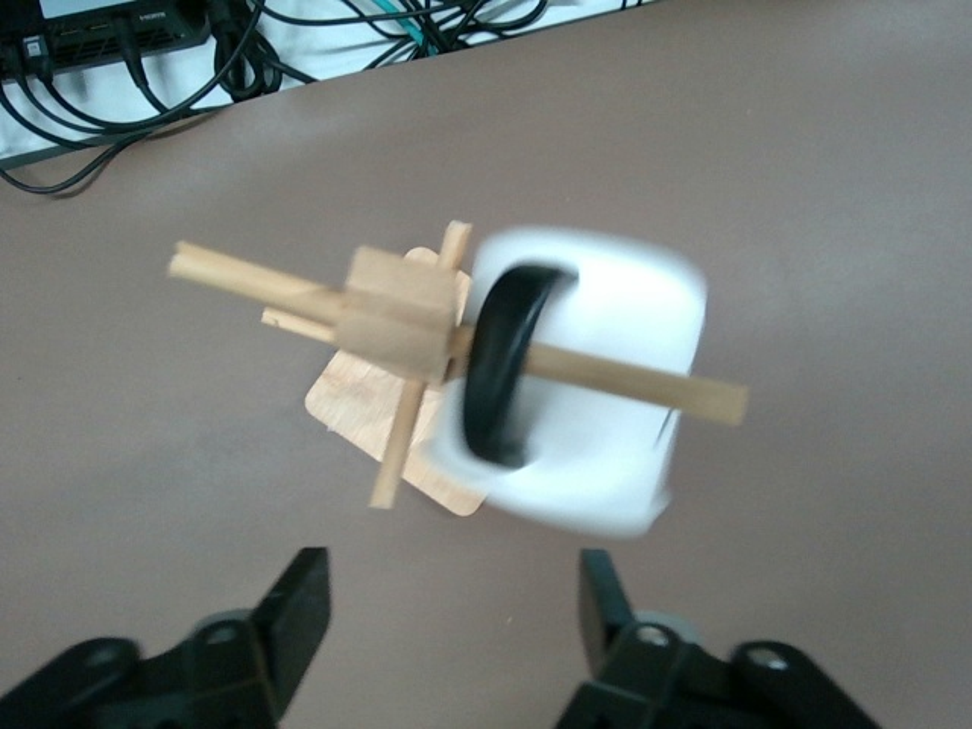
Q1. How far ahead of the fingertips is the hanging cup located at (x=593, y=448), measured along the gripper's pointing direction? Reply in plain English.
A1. Around 29 millimetres forward.

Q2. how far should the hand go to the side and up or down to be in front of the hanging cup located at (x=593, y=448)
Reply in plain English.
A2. You'd go 43 millimetres to the right and 35 millimetres up.

